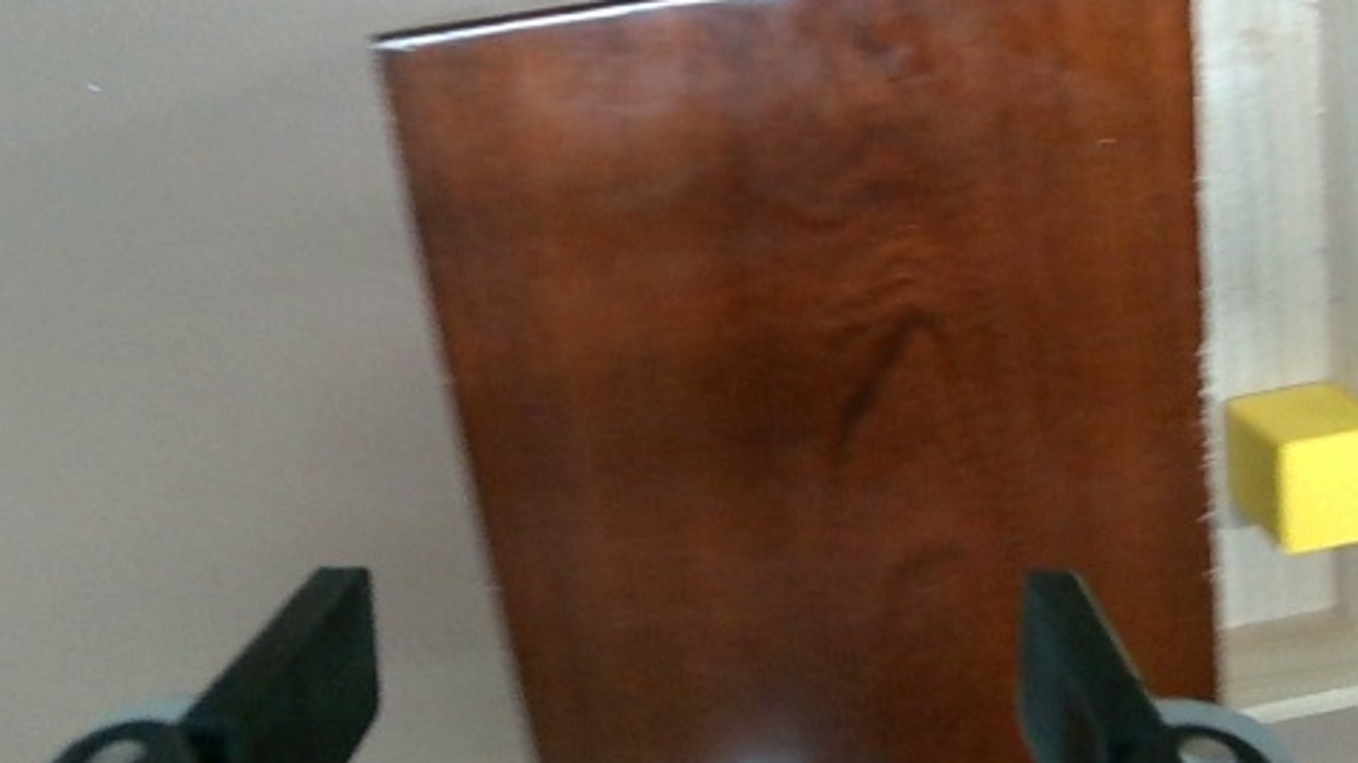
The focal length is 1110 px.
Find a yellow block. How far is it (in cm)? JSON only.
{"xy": [1311, 454], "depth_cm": 43.3}
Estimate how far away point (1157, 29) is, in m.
0.347
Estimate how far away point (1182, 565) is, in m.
0.393
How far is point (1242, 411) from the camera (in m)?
0.464
